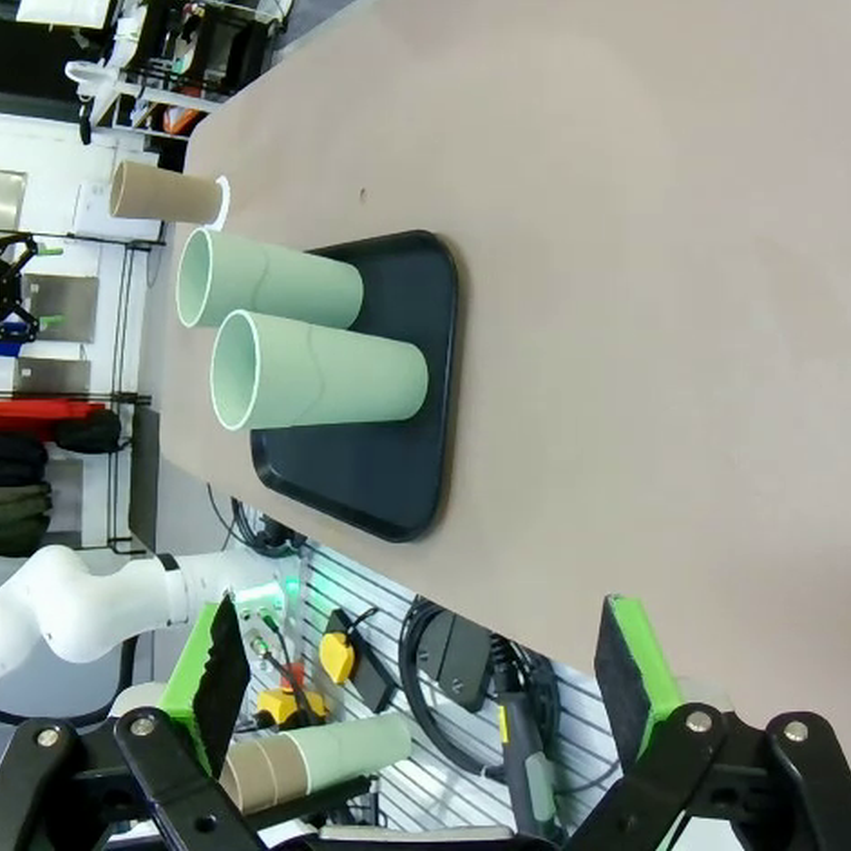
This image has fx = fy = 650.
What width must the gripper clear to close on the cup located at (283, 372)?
0.071 metres.
